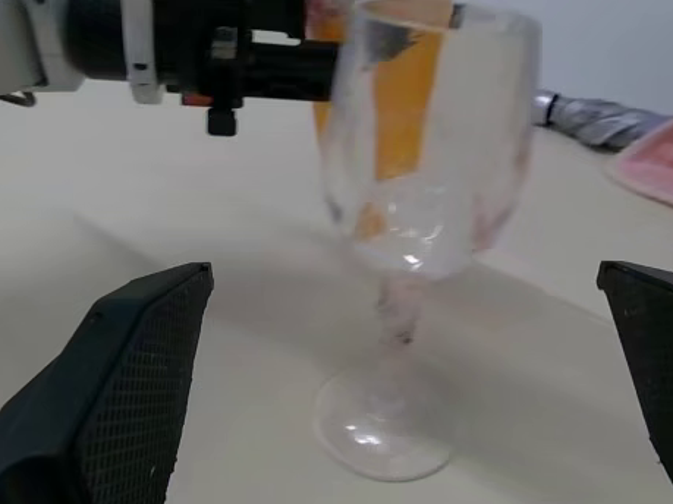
**Tell me the distance between the camera and pixel <453, 418>. Answer in inches.**
10.4 inches

**Tell me the distance between the camera and pixel <170, 30>. Answer in inches.**
9.0 inches

**Tell me the distance between the camera and pixel <609, 273>. Answer in inches.**
4.0 inches

**Tell me the distance between the camera and pixel <128, 258>. Answer in inches.**
14.0 inches

